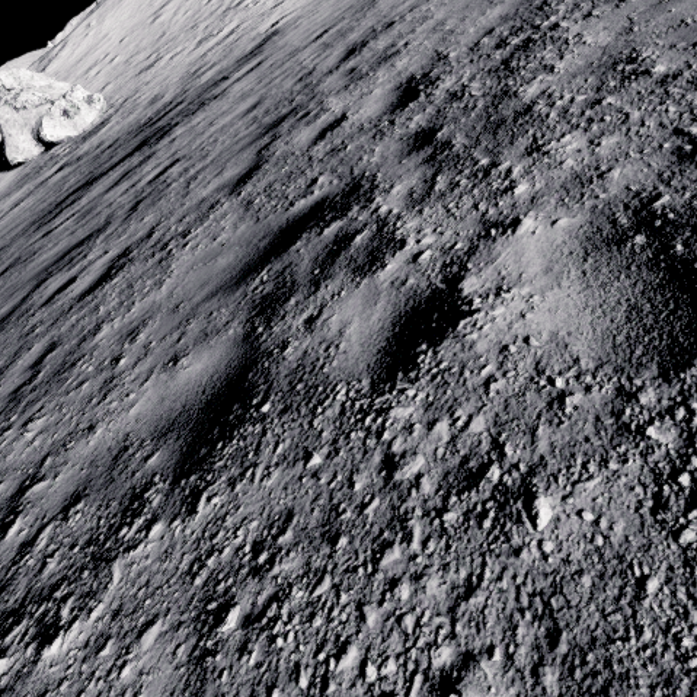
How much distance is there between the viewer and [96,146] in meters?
17.3

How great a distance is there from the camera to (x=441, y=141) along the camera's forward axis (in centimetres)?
361

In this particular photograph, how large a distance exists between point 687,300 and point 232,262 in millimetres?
3218

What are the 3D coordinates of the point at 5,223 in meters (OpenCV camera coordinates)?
(-11.22, -4.10, 14.90)

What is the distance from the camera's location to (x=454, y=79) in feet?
14.9

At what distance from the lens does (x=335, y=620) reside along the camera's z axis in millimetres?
1437

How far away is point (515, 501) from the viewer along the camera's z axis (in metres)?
1.44

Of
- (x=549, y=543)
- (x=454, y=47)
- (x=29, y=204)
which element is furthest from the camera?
(x=29, y=204)

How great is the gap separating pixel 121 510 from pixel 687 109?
3.52 metres

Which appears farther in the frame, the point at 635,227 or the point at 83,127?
the point at 83,127

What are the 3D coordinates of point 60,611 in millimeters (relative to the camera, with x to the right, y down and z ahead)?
(-1250, 1140, 2012)

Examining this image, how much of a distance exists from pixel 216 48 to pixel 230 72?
309 inches

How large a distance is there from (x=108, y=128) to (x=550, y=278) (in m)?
21.6

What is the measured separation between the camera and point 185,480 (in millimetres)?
2228

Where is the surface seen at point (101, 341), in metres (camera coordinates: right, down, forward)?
(-2.21, -0.07, 4.10)

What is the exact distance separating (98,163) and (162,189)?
9.04 m

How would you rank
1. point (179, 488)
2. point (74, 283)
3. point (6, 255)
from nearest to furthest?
1. point (179, 488)
2. point (74, 283)
3. point (6, 255)

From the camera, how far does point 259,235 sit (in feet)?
13.4

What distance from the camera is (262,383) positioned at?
2.49 metres

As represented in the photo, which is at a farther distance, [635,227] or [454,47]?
[454,47]

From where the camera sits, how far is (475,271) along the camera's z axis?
7.54 ft

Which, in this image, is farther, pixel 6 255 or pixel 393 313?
pixel 6 255

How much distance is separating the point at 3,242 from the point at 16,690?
1405 cm
